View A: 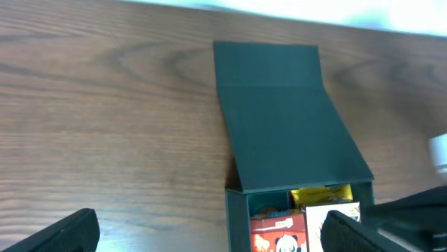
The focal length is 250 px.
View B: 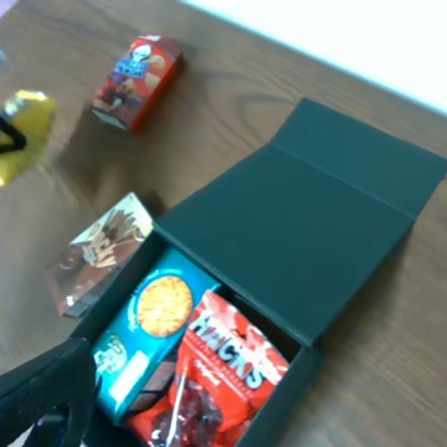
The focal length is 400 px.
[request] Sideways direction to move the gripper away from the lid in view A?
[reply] left
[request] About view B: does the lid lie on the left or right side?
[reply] right
